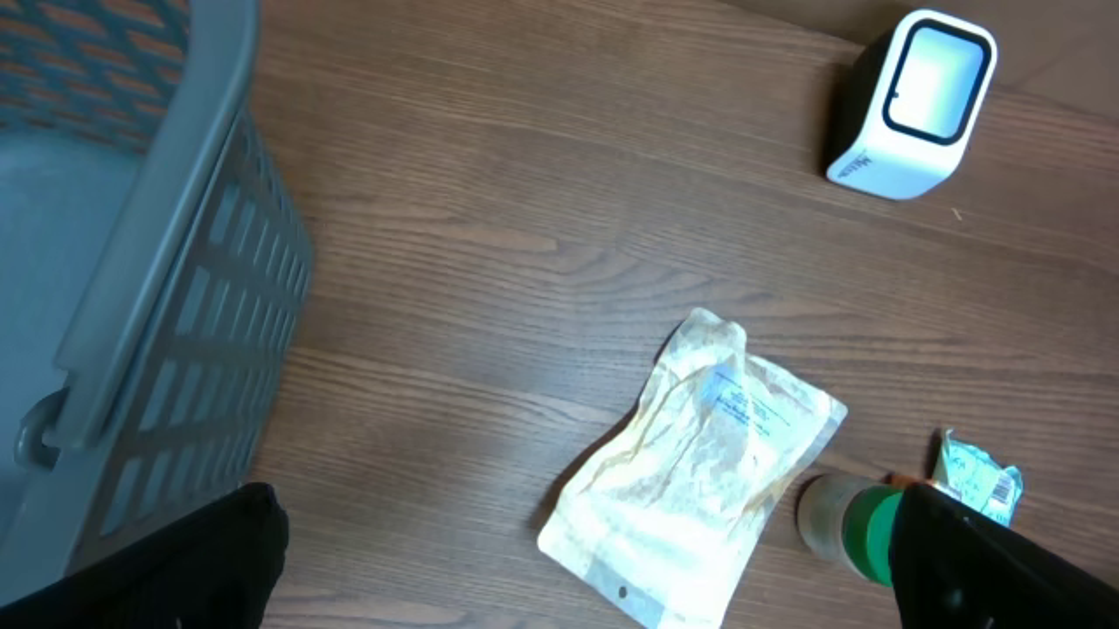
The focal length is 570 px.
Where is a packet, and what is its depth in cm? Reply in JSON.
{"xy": [670, 498], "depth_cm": 41.4}
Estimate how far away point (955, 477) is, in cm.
45.4
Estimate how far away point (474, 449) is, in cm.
42.5
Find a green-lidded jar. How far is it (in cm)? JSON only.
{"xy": [848, 505], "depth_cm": 38.7}
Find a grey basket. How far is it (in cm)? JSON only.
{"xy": [158, 245], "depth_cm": 15.7}
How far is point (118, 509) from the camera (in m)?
0.203
